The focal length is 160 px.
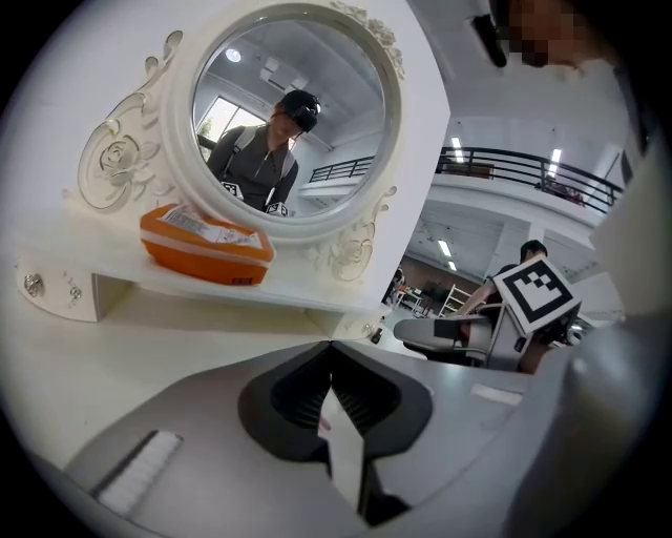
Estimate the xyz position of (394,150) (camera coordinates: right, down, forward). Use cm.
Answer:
(17.2, -31.7, 36.0)

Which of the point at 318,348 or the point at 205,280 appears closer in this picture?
the point at 318,348

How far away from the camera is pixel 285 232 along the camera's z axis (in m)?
0.279

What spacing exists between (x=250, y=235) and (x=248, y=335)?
0.157 meters

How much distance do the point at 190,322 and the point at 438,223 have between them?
12.936ft

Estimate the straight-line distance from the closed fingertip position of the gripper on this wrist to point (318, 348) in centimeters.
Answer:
2.2

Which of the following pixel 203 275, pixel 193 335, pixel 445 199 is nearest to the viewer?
pixel 203 275

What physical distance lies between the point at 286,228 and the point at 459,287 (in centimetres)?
477.8

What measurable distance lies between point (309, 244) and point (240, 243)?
0.179 metres

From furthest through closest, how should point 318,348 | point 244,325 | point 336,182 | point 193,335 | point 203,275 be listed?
point 336,182
point 244,325
point 193,335
point 203,275
point 318,348

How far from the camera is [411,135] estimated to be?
0.402 m

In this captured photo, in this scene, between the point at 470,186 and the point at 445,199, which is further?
the point at 445,199

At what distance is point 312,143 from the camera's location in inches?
165.46

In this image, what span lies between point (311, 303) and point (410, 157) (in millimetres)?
560

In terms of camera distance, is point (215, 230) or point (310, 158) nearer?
point (215, 230)

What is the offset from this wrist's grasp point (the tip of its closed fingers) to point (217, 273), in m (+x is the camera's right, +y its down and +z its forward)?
(-0.133, -0.046, 0.044)

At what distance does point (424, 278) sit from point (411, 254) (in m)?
0.765

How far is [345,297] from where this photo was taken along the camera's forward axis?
1.190ft

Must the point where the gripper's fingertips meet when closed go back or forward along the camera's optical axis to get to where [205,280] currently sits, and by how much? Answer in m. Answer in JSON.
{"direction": "forward", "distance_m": 0.039}

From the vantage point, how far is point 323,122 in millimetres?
3457

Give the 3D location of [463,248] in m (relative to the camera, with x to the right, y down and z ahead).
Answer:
(3.164, -0.439, 3.135)

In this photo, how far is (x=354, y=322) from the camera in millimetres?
332

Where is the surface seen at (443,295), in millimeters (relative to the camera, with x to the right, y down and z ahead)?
(2867, 739, 3517)

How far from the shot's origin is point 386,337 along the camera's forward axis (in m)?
0.444

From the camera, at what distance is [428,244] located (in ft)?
11.657

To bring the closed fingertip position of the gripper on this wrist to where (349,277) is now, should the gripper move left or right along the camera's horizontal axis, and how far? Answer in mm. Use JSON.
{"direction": "right", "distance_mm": 42}

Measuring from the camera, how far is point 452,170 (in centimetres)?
207.9
